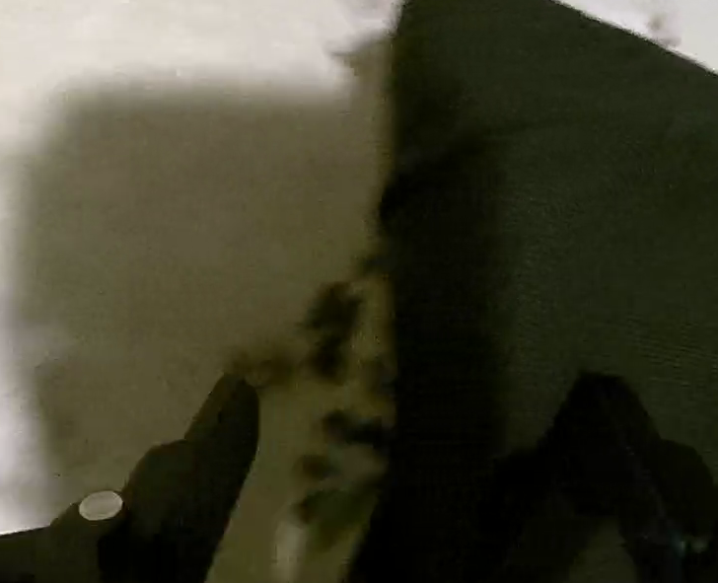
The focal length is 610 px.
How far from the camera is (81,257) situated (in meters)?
0.143

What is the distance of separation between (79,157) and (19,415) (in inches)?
2.67

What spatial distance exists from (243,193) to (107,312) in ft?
0.163

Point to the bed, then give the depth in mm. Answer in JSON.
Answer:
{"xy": [118, 0], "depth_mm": 154}

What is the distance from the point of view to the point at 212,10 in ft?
0.544

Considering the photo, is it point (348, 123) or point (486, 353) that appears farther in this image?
point (348, 123)

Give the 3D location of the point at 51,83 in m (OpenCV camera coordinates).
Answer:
(-0.086, -0.054, 0.144)

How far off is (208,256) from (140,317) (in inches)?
0.97

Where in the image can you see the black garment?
[661, 197]

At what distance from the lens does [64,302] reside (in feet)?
0.458

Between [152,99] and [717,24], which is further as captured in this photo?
[717,24]

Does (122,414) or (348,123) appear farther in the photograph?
(348,123)

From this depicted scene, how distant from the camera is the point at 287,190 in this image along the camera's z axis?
17.0cm

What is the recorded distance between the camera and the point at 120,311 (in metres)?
0.146

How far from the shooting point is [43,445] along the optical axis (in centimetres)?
13.0

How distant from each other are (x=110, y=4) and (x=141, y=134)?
0.043m

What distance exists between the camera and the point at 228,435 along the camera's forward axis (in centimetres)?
9.4

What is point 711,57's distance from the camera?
0.894 ft

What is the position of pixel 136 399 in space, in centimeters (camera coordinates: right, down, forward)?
(-5.6, 2.8, 14.3)
